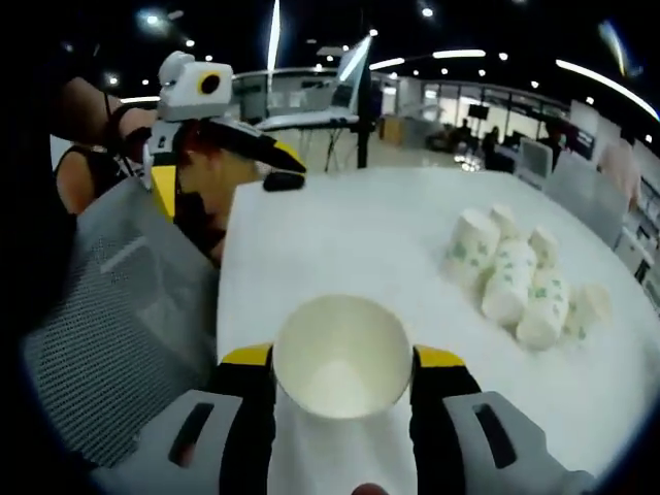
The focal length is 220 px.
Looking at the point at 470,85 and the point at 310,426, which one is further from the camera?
the point at 470,85

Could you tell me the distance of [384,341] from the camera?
0.336 feet

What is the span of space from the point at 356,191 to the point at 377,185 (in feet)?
0.230

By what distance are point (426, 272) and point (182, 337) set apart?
28.8 cm

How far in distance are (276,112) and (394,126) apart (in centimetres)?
301.0

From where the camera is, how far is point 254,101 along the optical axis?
14.381 ft

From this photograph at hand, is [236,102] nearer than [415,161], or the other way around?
[415,161]

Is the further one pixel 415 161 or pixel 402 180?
pixel 415 161

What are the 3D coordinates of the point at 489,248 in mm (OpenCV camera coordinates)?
(162, -3, 200)

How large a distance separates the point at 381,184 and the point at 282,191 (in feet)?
0.753

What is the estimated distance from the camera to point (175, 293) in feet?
0.598

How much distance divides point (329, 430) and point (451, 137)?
568.0 cm

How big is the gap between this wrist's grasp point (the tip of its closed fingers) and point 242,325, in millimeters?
128

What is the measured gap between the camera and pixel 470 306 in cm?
21.4

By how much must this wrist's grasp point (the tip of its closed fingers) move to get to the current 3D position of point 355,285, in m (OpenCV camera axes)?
(0.005, -0.017, 0.116)

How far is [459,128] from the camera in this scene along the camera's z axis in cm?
406.7

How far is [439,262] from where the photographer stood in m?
0.276

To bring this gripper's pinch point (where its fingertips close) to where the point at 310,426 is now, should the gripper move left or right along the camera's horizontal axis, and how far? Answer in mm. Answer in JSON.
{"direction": "left", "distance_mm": 33}

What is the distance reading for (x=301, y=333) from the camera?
0.106m

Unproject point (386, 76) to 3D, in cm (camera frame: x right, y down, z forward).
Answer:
(119.3, -458.2, 432.4)

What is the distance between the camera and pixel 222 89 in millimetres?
157

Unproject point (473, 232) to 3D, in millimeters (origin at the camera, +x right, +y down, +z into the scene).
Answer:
(140, -19, 200)

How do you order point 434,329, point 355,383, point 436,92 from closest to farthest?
1. point 355,383
2. point 434,329
3. point 436,92

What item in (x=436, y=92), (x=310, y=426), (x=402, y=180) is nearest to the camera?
(x=310, y=426)

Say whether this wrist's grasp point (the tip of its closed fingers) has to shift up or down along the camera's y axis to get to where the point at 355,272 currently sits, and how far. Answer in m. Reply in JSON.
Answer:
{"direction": "up", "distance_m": 0.029}

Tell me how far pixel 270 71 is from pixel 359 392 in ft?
20.878

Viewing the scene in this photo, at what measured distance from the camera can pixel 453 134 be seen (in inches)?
165.54
